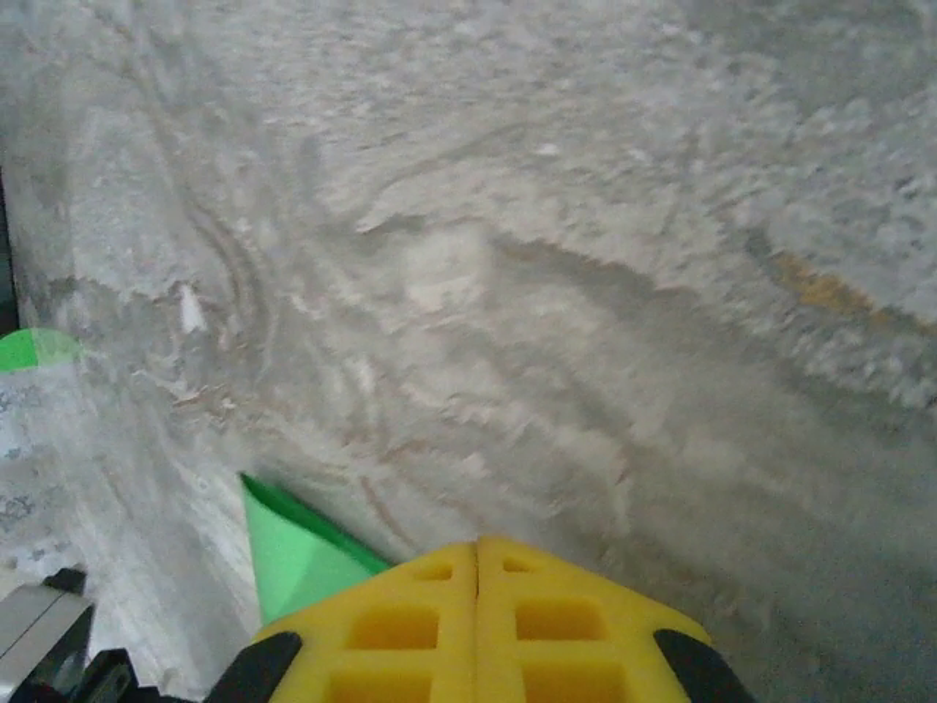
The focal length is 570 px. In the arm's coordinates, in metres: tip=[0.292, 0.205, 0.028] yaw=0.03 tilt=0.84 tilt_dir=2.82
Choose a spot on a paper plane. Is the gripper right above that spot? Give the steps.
Paper plane: pixel (295, 557)
Where the gripper would land: (534, 537)
Offset right in the picture ≈ -0.080 m
Offset up in the picture ≈ -0.033 m
Picture right, in the arm's axes = (cos(yaw), sin(yaw)) = (cos(0.03), sin(0.03)) = (1.000, 0.030)
Picture up, in the arm's axes = (-sin(yaw), cos(yaw)) = (-0.030, 1.000)
Move = offset right × picture right + offset up × picture up = -0.080 × (1.000, 0.030) + (-0.033) × (-0.030, 1.000) = (-0.079, -0.035) m
Goal = tip + move = (0.292, 0.205) + (-0.079, -0.035) = (0.213, 0.170) m
Distance to move = √((-0.079)² + (-0.035)²) = 0.086 m
Lined up (within 0.02 m)? 0.086 ≥ 0.02, so no
